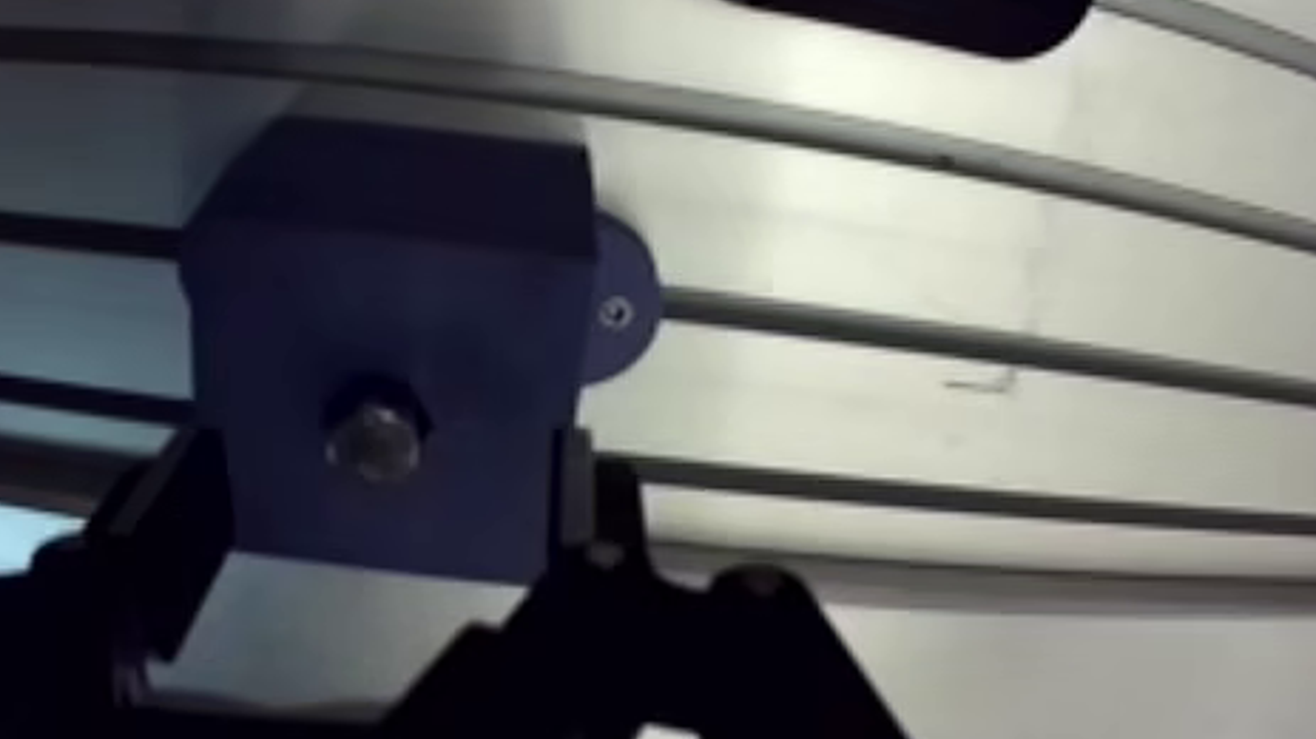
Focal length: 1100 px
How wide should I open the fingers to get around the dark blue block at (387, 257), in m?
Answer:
0.072
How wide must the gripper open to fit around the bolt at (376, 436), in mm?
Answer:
16
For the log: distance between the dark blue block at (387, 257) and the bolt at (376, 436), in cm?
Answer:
3.3
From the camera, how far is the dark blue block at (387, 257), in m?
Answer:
0.190
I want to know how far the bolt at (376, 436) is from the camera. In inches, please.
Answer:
7.7
